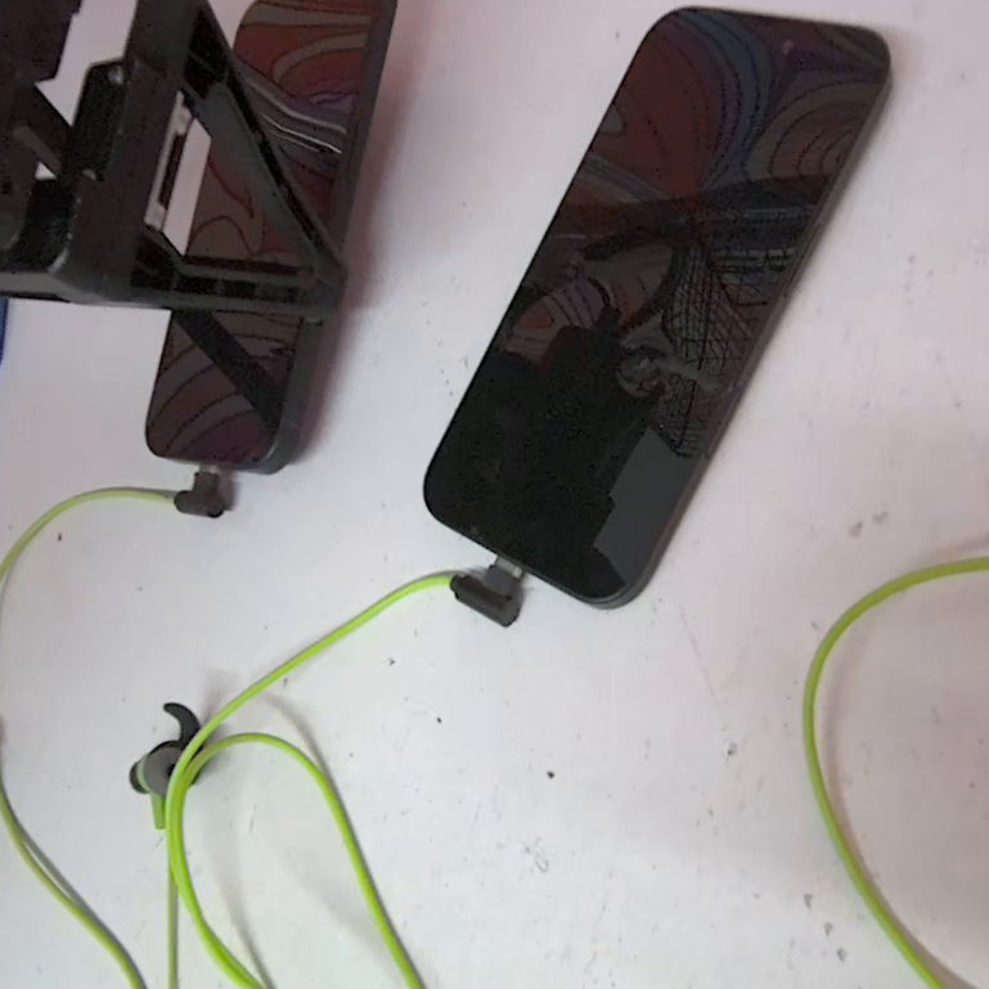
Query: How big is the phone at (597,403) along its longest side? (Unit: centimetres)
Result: 15.2 centimetres
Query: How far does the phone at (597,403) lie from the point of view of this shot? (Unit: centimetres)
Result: 22.6 centimetres
